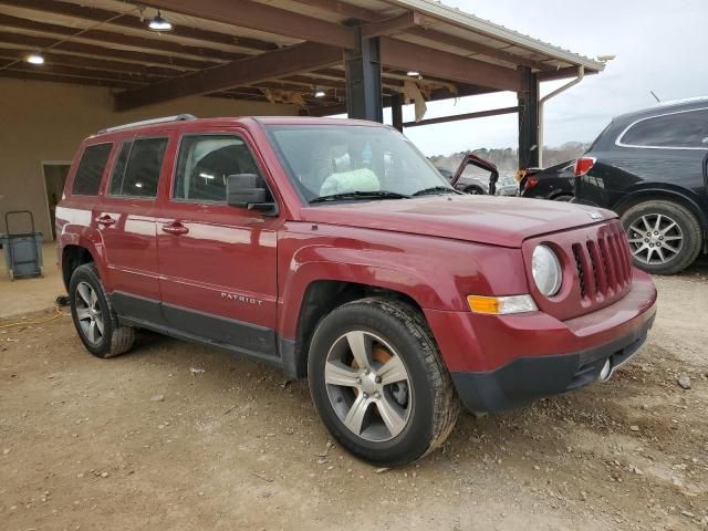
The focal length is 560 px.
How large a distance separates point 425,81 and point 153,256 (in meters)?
13.3

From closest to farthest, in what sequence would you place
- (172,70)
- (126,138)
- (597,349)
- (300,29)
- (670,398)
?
(597,349) < (670,398) < (126,138) < (300,29) < (172,70)

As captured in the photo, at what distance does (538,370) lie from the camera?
243 centimetres

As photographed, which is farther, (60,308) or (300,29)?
(300,29)

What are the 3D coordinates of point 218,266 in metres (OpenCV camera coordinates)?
(-0.85, 0.00, 3.50)

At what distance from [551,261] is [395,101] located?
16494 mm

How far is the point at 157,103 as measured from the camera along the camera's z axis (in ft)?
49.6

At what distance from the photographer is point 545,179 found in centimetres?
970

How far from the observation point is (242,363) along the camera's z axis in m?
4.48

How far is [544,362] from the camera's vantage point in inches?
95.3

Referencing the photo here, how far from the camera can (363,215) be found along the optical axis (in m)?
2.91

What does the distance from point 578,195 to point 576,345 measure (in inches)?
208

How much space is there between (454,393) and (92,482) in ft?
6.24

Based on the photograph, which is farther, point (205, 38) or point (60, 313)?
point (205, 38)

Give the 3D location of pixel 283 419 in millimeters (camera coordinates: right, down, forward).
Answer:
(-437, 961, 3486)

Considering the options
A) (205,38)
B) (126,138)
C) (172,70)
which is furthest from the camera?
(172,70)

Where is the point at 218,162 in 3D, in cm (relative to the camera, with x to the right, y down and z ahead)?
(-88, -67, 363)

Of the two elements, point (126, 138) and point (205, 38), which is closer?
point (126, 138)

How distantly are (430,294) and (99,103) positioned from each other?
632 inches

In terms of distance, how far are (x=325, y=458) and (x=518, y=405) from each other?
42.7 inches

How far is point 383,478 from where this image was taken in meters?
2.80

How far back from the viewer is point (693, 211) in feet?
21.2

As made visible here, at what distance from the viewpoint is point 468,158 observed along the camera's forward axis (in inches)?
172
